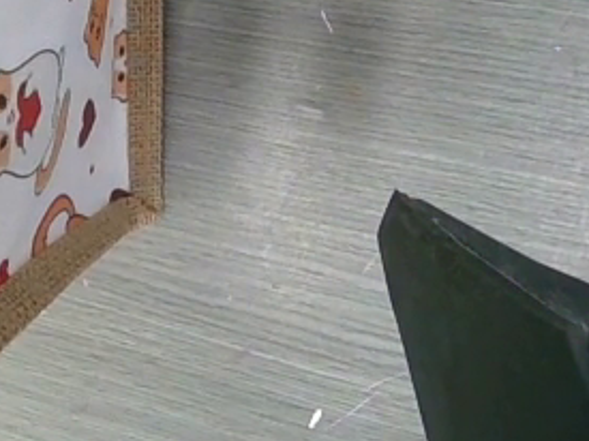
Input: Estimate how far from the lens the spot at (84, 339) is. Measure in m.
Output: around 0.326m
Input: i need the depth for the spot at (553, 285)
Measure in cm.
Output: around 10.9cm
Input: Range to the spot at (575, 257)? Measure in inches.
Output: around 11.5in
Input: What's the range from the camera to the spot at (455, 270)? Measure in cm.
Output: around 12.2cm
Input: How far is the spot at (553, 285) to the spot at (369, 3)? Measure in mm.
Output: around 185mm
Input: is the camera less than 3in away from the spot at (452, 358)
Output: no
